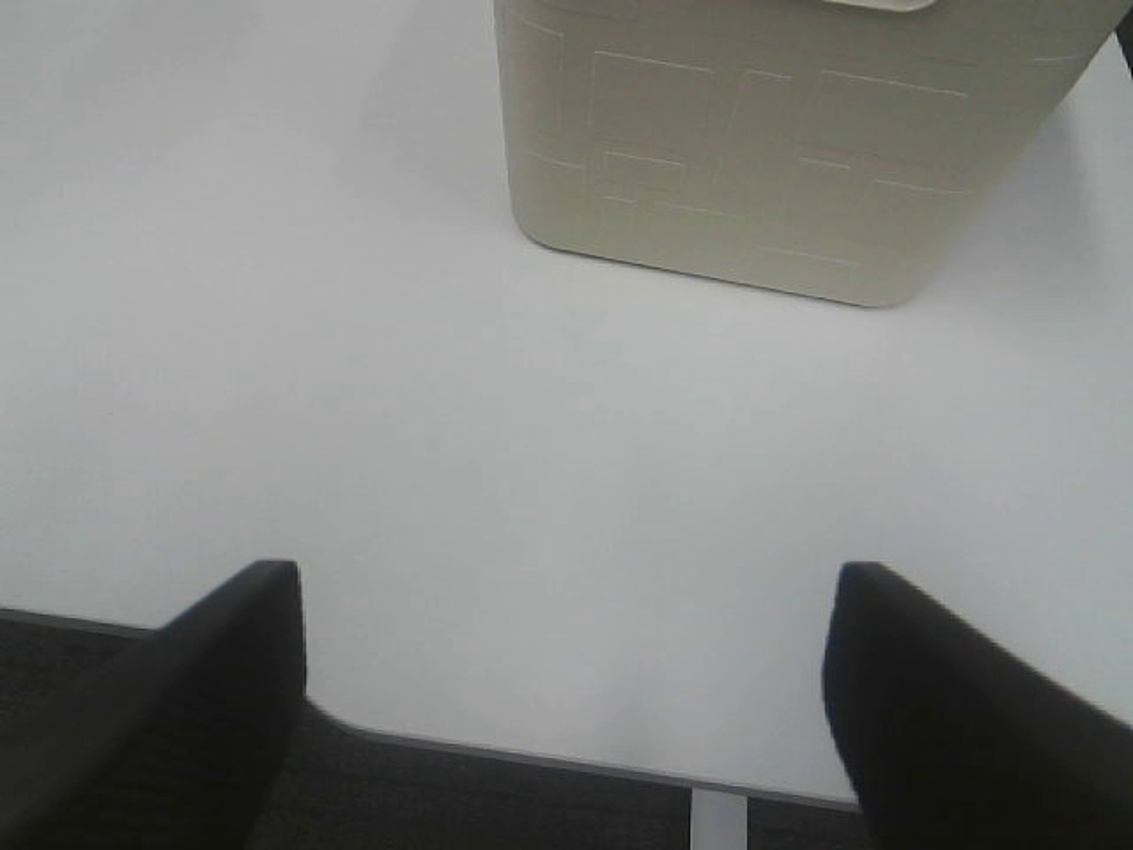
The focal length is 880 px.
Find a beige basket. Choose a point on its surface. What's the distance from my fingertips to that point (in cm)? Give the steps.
Where the fingertips would meet: at (568, 624), depth ~ 12.0 cm
Beige basket: at (779, 160), depth ~ 39.4 cm
Ahead = object depth - fingertip depth = 39.4 - 12.0 = 27.4 cm
Right of the fingertips ~ 9.4 cm
Down from the fingertips ~ -13.5 cm
Total distance = sqrt(ahead**2 + right**2 + down**2) = sqrt(27.4**2 + 9.4**2 + (-13.5)**2) = 32.0 cm
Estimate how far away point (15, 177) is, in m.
0.497
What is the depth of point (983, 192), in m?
0.397
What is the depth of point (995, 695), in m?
0.085
